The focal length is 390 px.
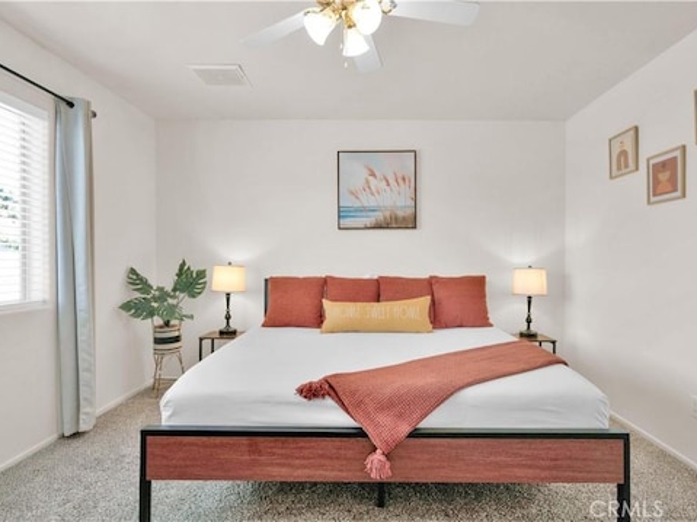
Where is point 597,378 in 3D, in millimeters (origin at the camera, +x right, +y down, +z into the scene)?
(2045, 966, 3145)

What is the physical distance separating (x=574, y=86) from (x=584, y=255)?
1.39 m

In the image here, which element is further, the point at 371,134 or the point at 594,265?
the point at 371,134

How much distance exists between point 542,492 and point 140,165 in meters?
3.88

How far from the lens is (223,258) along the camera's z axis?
3853 millimetres

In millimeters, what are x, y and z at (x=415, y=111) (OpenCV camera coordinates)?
(597, -1326, 3451)

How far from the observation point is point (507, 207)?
370 cm

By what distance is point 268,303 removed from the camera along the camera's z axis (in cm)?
336

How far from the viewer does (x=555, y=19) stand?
2.09 metres

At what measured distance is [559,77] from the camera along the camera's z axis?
2.77 metres

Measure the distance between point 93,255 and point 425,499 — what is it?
264 centimetres

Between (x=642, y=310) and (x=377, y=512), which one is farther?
(x=642, y=310)

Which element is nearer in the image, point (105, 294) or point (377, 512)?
point (377, 512)

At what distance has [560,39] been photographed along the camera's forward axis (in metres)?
2.29

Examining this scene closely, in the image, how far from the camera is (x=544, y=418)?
5.34 feet

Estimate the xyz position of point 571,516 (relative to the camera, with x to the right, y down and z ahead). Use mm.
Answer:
(1013, 1163, 1746)

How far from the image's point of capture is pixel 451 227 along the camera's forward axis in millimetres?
3728

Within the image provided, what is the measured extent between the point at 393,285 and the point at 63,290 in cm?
230

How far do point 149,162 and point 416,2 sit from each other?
3077mm

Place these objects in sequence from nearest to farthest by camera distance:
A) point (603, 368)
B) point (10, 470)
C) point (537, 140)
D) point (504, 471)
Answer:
point (504, 471) < point (10, 470) < point (603, 368) < point (537, 140)

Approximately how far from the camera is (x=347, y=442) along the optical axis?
1.60 m

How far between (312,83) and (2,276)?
2.29 metres

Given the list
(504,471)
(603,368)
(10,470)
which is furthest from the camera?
(603,368)
